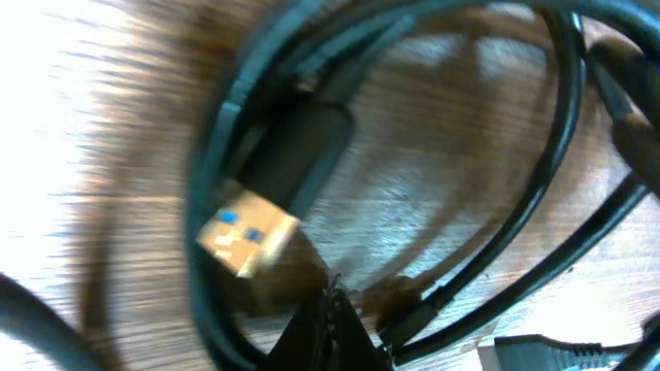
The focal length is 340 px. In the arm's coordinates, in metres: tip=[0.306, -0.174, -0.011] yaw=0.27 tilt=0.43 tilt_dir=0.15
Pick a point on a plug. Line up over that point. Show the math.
Plug: pixel (248, 236)
Where the gripper would land: (321, 294)
Error right in the image ≈ -0.020 m
Error up in the image ≈ 0.036 m
Image right, in the arm's axes = (cos(yaw), sin(yaw)) = (cos(0.27), sin(0.27)) = (0.964, 0.267)
Image up, in the arm's axes = (-sin(yaw), cos(yaw)) = (-0.267, 0.964)
Move = error right * image right + error up * image up = -0.020 * (0.964, 0.267) + 0.036 * (-0.267, 0.964) = (-0.029, 0.029) m
Goal = tip + move = (0.306, -0.174) + (-0.029, 0.029) = (0.277, -0.145) m
Length of the move = sqrt((-0.029)^2 + 0.029^2) = 0.041 m
Already lined up (within 0.02 m)? 0.041 >= 0.02, so no
